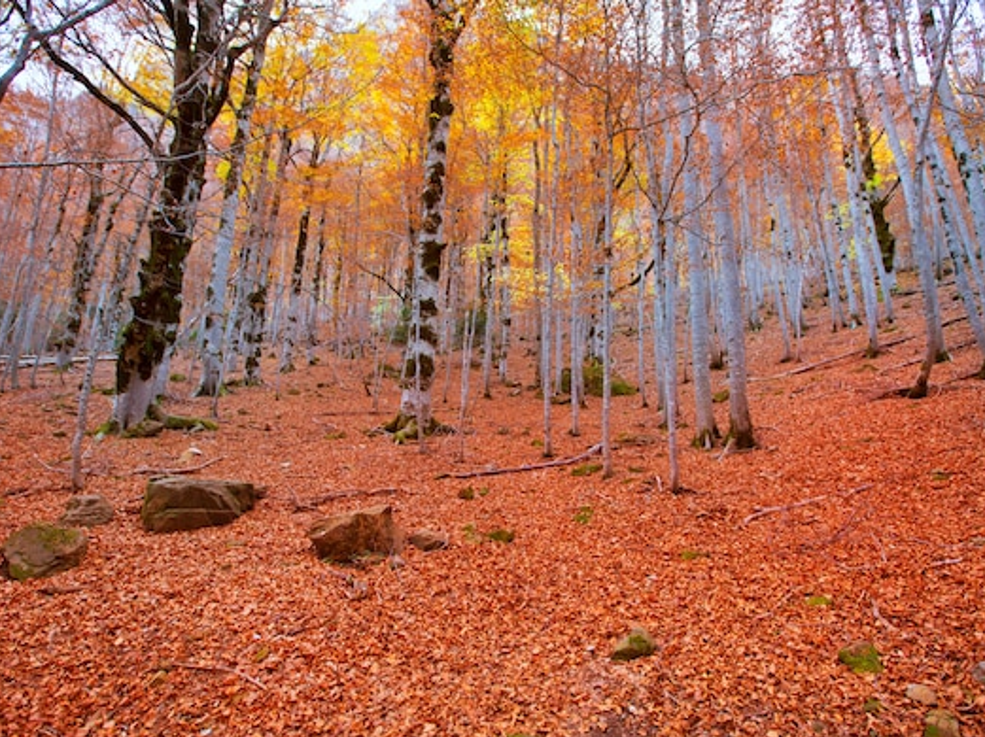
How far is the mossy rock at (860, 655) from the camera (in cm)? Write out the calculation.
Endpoints: (838, 658), (880, 658)
Real size ~ 24.3 cm
Size in pixels = 880 - 838 = 42 px
Focal length ~ 500 px
Distance = focal length * real size / size in pixels = 500 * 24.3 / 42 = 289.3 cm
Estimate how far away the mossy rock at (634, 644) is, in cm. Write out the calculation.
Endpoints: (610, 656), (657, 644)
Real size ~ 30.6 cm
Size in pixels = sqrt((657 - 610)**2 + (656 - 644)**2) = 49 px
Distance = focal length * real size / size in pixels = 500 * 30.6 / 49 = 312.2 cm
